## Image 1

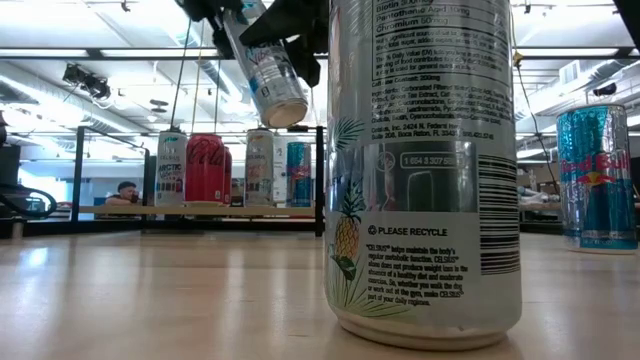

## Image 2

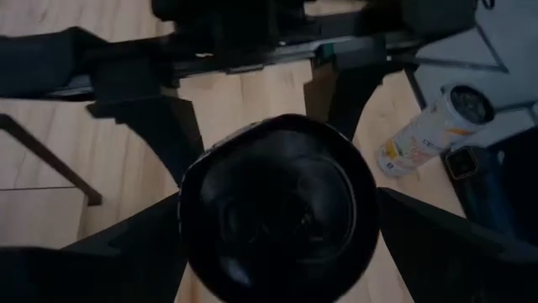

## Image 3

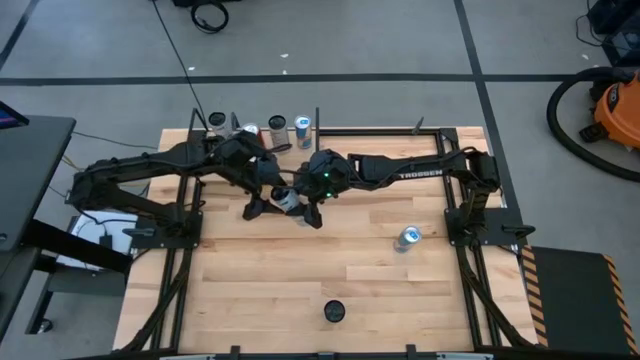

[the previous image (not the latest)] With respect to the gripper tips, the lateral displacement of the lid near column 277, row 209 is 0.008 m left.
